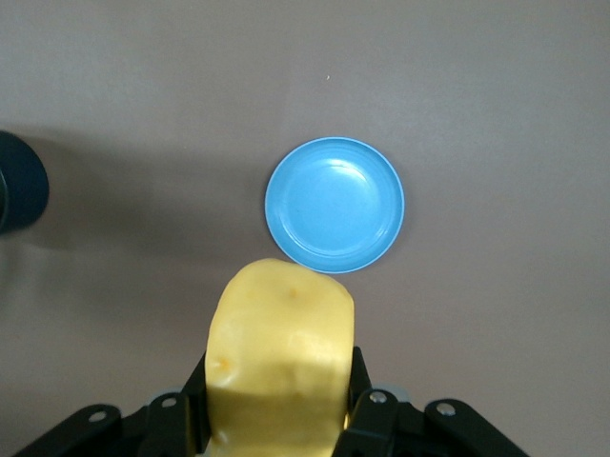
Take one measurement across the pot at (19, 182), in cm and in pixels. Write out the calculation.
Real size ≈ 12.9 cm
Edges: (24, 142), (24, 228)
Size in pixels = 228 - 142 = 86 px
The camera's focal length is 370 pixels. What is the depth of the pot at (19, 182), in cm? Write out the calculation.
Distance = focal length × real size / size in pixels = 370 × 12.9 / 86 = 55.5 cm
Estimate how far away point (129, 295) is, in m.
0.607
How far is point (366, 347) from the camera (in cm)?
59.6
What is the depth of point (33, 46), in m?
0.525
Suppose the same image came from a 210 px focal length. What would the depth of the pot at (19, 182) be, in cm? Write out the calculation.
Distance = focal length × real size / size in pixels = 210 × 12.9 / 86 = 31.5 cm
